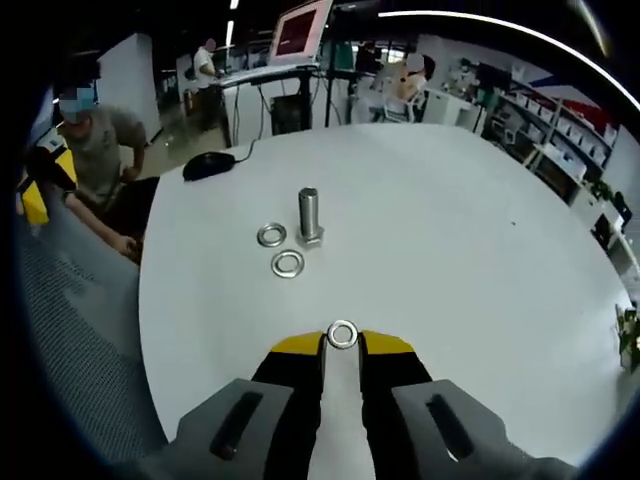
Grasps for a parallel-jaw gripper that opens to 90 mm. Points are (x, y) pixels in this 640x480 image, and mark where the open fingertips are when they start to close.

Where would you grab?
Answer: [[290, 218], [327, 214]]

